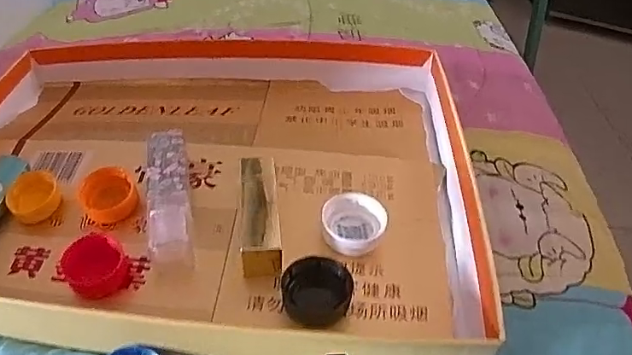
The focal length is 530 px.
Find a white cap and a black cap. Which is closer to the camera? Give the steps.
White cap: at (354, 224), depth ≈ 24.1 cm
Black cap: at (318, 293), depth ≈ 21.8 cm
Compare the depths: 21.8 < 24.1
Closer: black cap
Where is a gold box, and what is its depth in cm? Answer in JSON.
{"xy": [260, 216], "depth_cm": 23.4}
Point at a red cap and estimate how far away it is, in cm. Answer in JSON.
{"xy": [94, 267], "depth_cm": 23.7}
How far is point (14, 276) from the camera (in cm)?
24.1
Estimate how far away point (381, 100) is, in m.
0.331
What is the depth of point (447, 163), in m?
0.269
